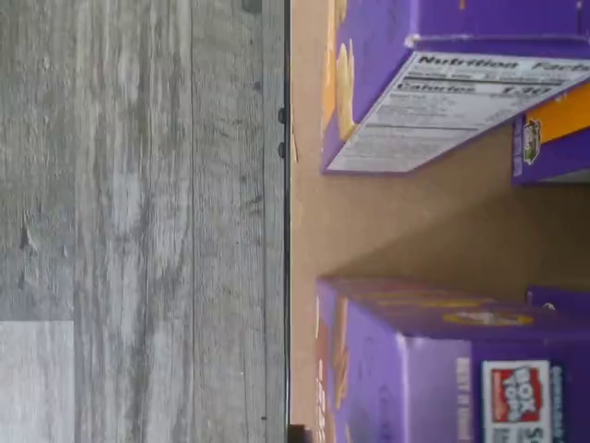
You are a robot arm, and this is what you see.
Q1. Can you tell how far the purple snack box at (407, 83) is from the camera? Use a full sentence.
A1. By my estimate, the purple snack box at (407, 83) is 12.9 cm from the camera.

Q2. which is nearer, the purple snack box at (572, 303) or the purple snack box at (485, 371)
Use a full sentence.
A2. Measured from the camera, the closer of the purple snack box at (572, 303) and the purple snack box at (485, 371) is the purple snack box at (485, 371).

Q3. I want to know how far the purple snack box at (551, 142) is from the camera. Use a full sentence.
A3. The purple snack box at (551, 142) is at a depth of 26.1 cm.

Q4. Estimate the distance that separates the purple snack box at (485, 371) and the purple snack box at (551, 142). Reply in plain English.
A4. Straight-line distance, the purple snack box at (485, 371) to the purple snack box at (551, 142): 19.0 cm.

